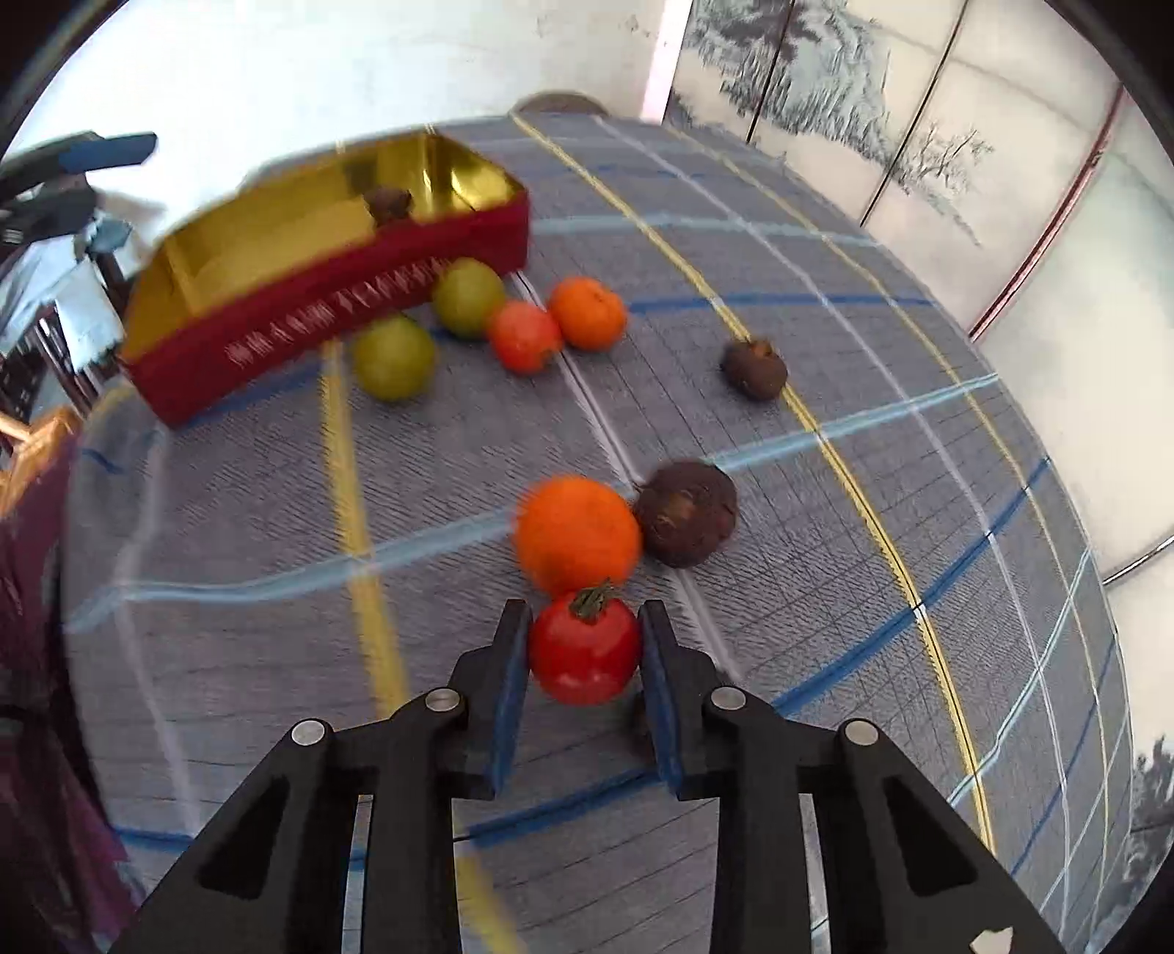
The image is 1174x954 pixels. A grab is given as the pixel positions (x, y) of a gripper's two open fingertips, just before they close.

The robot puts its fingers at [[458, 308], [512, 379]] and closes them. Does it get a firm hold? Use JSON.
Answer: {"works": false, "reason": "misses"}

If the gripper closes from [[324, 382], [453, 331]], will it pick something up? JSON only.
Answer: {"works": false, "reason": "blocked"}

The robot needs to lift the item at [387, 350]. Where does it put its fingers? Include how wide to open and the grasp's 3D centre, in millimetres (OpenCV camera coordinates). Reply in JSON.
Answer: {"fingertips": [[337, 396], [461, 357]], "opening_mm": 58, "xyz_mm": [-81, -54, 179]}

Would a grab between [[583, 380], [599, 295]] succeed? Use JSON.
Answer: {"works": true}

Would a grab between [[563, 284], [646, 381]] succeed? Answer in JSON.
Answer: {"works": true}

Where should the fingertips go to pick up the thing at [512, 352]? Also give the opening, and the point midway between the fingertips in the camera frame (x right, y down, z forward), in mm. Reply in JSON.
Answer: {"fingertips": [[537, 401], [543, 295]], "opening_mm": 74, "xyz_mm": [-20, -73, 199]}

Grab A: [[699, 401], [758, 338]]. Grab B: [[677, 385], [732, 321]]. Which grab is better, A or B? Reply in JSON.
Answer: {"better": "A", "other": "slips"}

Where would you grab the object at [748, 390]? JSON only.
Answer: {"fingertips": [[718, 387], [790, 387]]}

